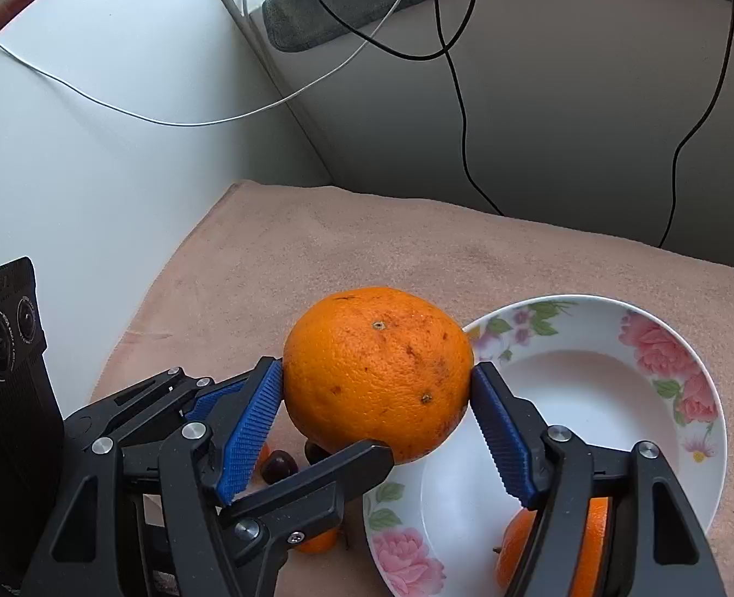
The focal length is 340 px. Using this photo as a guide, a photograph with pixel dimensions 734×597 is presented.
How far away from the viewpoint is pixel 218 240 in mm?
348

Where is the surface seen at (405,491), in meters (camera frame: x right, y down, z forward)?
(0.018, 0.092, 0.141)

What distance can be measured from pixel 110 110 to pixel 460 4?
1.191 ft

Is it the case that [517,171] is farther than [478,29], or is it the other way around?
[517,171]

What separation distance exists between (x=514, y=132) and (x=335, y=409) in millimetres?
313

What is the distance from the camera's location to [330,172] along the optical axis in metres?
0.533

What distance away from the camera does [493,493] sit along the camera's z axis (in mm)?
137

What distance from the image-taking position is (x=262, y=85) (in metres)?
0.384

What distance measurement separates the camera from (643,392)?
119 millimetres

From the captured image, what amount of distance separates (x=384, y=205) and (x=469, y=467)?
208 mm

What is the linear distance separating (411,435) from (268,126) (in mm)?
456

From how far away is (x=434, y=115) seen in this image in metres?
0.319

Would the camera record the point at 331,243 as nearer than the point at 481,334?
No

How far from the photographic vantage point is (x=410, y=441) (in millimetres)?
100

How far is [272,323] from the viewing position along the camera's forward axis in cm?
25.5

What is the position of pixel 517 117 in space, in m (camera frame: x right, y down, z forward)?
(0.145, -0.172, 0.265)

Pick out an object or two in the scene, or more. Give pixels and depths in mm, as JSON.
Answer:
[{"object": "large orange", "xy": [377, 371], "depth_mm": 101}]

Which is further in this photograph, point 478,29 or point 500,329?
point 478,29
